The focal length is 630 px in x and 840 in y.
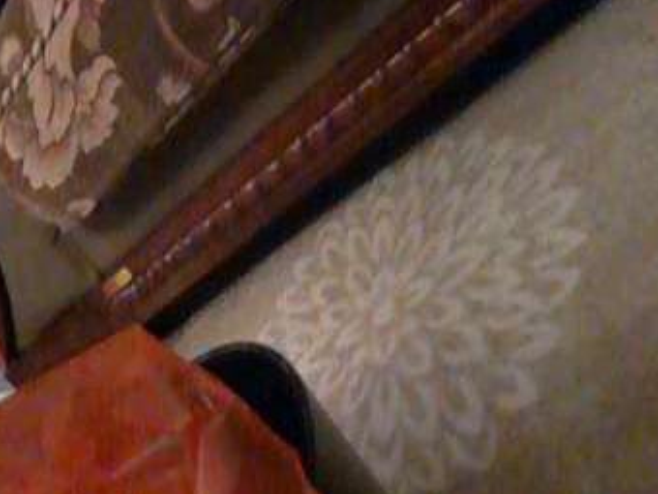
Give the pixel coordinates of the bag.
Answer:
[107,477]

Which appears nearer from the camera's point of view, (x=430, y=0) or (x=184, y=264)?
(x=430, y=0)

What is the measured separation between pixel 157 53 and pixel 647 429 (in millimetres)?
546

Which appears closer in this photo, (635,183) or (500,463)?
(500,463)

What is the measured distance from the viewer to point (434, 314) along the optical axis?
71.0 cm

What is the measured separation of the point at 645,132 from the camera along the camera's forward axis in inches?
26.21

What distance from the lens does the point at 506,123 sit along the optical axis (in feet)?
2.682

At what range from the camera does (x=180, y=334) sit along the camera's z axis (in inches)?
41.27

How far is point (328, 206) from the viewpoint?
0.978 metres

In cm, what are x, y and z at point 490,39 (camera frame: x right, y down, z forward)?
(18.4, -17.9, 77.8)

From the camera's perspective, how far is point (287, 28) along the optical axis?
77.9cm

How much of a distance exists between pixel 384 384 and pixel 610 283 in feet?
0.758

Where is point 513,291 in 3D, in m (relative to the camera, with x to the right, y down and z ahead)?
(0.181, 0.035, 0.655)

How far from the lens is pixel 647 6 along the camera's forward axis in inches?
30.39

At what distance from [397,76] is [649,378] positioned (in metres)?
0.400

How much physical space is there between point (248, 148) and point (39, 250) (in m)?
0.351

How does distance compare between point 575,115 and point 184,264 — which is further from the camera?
point 184,264

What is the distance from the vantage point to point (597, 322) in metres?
0.576
